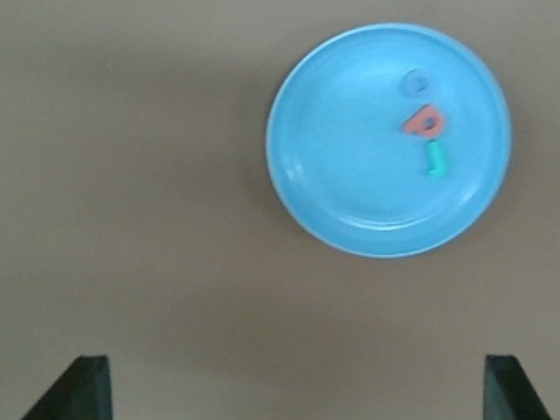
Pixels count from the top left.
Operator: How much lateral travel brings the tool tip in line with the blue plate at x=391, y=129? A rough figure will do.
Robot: Centering the tool tip on the blue plate at x=391, y=129 calls for a sideways translation of 5 centimetres to the right.
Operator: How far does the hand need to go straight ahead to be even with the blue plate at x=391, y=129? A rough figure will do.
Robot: Only counting the approach direction, the blue plate at x=391, y=129 is forward of the fingertip plane by 37 centimetres.
